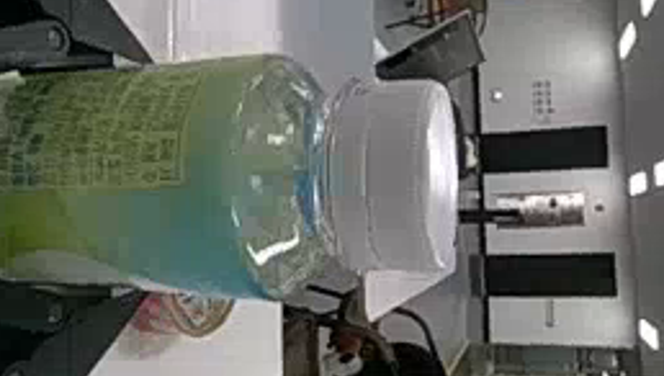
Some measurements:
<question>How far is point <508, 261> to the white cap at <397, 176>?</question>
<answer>around 6.97 m</answer>
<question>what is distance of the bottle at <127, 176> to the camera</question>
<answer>around 0.12 m</answer>
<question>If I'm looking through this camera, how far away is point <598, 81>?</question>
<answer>around 6.23 m</answer>
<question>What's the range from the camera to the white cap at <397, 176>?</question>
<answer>around 0.11 m</answer>
